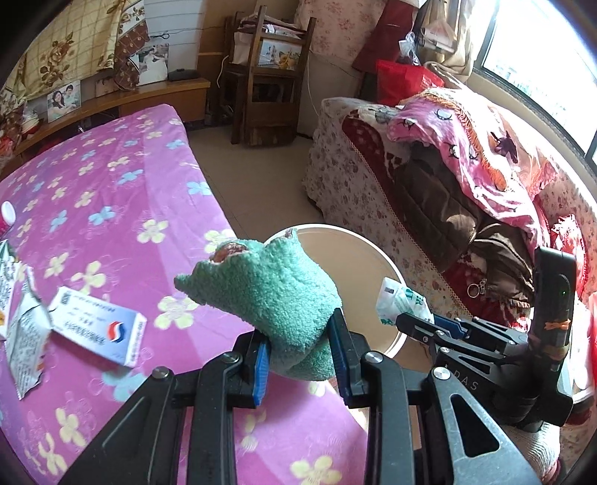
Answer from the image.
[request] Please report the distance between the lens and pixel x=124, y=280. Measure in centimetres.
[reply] ~17.8 cm
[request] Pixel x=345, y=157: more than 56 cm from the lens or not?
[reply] yes
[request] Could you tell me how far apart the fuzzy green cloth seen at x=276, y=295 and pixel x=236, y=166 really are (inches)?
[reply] ~46.4 in
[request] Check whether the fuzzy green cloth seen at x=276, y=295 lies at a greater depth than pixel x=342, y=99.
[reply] no
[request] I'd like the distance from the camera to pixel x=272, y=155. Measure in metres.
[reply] ~1.263 m
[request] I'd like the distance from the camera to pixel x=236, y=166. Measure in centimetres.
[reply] ~111.5 cm
